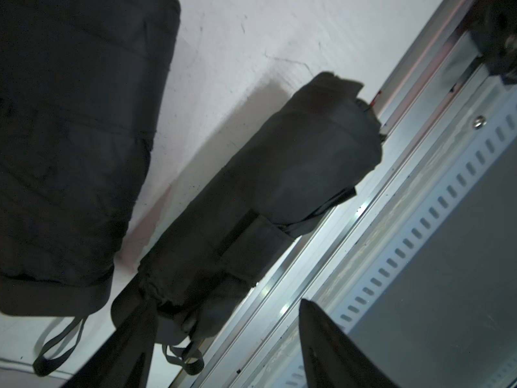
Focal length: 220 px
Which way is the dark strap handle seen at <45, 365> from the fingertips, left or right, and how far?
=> left 12.2 centimetres
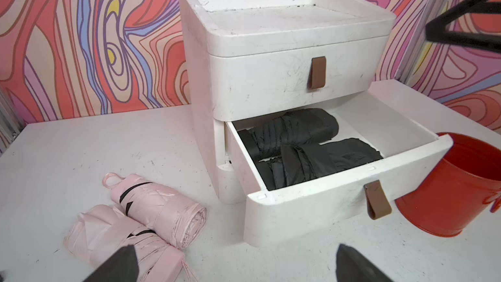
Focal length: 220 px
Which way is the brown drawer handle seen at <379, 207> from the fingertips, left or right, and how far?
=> right 15.4 centimetres
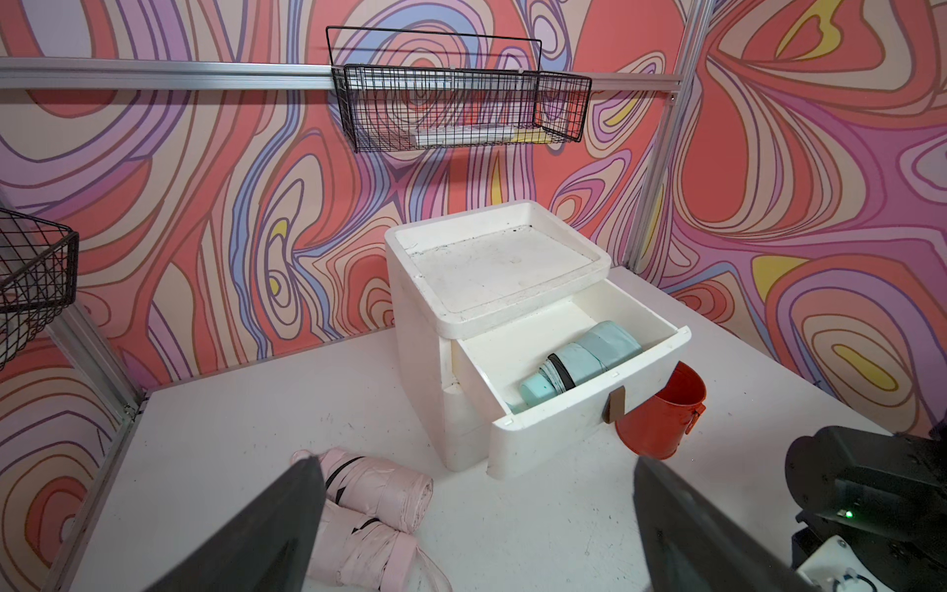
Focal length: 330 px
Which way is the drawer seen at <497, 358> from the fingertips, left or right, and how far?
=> right 2.8 centimetres
